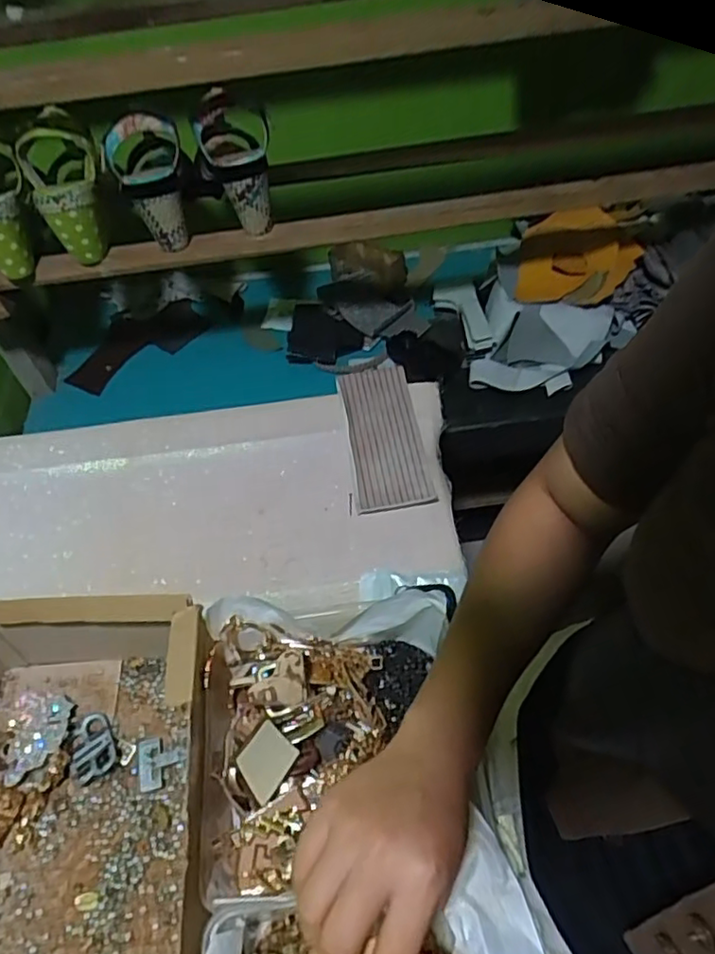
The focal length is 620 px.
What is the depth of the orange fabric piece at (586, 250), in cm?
91.6
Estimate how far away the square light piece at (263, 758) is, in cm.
44.9
